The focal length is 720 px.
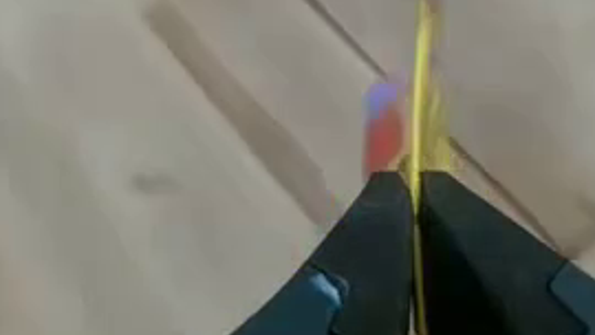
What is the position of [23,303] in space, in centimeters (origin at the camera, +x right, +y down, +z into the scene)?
(-8.8, 4.3, 24.6)

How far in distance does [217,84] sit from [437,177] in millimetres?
138

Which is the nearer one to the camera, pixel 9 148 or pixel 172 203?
pixel 172 203

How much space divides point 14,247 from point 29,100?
5.1cm

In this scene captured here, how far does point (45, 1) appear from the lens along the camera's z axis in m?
0.267

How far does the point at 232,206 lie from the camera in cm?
22.2

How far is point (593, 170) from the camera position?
0.595 feet

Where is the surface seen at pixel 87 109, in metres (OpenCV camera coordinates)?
(-0.071, -0.020, 0.250)

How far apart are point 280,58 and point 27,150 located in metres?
0.098

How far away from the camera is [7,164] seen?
259mm

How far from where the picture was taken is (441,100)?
20.0 centimetres

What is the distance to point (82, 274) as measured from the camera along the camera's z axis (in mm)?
239

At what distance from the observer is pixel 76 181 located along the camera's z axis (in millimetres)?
247

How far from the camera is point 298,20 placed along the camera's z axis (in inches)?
8.78

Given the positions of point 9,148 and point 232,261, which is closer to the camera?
point 232,261

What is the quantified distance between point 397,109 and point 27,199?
131 millimetres

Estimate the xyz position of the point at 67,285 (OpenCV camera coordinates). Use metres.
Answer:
(-0.072, 0.037, 0.241)

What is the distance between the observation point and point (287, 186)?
0.707 ft

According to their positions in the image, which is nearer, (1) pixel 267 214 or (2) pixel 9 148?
(1) pixel 267 214

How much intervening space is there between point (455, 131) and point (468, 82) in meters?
0.014

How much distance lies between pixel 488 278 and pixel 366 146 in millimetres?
136
